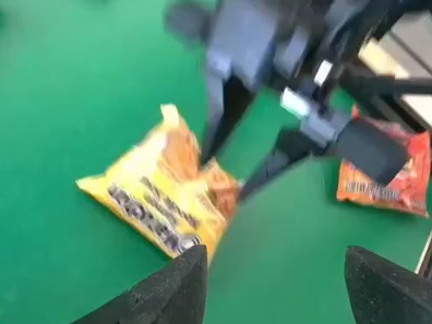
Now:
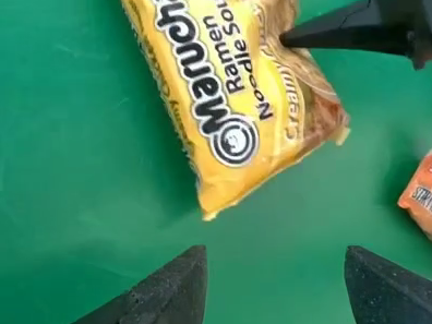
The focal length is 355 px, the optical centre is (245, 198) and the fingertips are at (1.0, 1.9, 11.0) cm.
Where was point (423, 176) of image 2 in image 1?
[345, 173]
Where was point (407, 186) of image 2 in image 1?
[338, 185]
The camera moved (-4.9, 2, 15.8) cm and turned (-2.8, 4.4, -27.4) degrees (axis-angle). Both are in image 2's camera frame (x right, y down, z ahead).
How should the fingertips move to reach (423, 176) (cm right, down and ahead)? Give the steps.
Same point in image 1: (345, 173)
Lens distortion: small
Corrected for the turn = (345, 173) rotated by (2.8, -4.4, 27.4) degrees = (322, 199)
Parallax in x = 322 − 423 = -101 px
Pixels from centre = 322 − 245 = 77 px
Depth = (focal length × move right − pixels from centre × move ahead) ÷ parallax = (355 × (-4.9) − 77 × 15.8) ÷ (-101) = (-1739.5 − 1216.6) ÷ (-101) = -2956.1 ÷ (-101) = 29.3 cm
Right of the camera ≈ 14.9 cm
Down from the camera ≈ -1.9 cm
Offset = (right, down, depth) − fingertips = (14.9, -1.9, 29.3) − (1.0, 1.9, 11.0) = (13.9, -3.8, 18.3) cm
Would the fingertips close on that exact spot? no
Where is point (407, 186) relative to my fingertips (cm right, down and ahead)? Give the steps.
Same point in image 1: (338, 185)
Lens distortion: small
Corrected for the turn = (338, 185) rotated by (2.8, -4.4, 27.4) degrees = (310, 206)
Parallax in x = 310 − 407 = -97 px
Pixels from centre = 310 − 245 = 65 px
Depth = (focal length × move right − pixels from centre × move ahead) ÷ parallax = (355 × (-4.9) − 65 × 15.8) ÷ (-97) = (-1739.5 − 1027) ÷ (-97) = -2766.5 ÷ (-97) = 28.5 cm
Right of the camera ≈ 13.2 cm
Down from the camera ≈ -1.0 cm
Offset = (right, down, depth) − fingertips = (13.2, -1.0, 28.5) − (1.0, 1.9, 11.0) = (12.2, -2.9, 17.5) cm
Would the fingertips close on that exact spot? no
